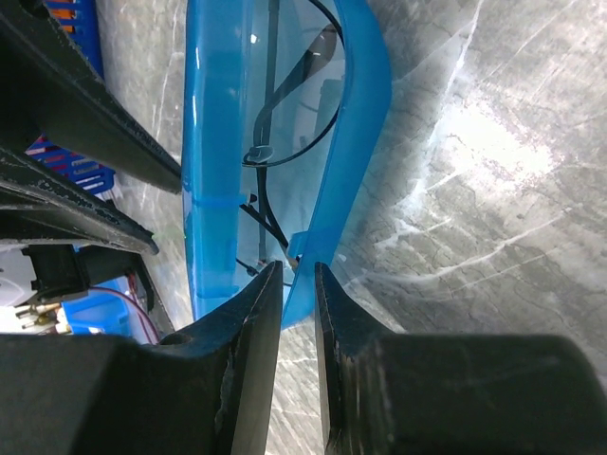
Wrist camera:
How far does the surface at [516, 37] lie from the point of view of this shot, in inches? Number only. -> 3.3
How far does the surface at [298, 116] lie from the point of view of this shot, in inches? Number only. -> 5.5
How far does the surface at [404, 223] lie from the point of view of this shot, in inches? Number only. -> 5.0
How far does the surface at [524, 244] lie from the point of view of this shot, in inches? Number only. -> 3.8
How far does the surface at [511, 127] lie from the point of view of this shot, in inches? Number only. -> 3.6
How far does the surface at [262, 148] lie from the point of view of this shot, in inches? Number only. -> 5.8
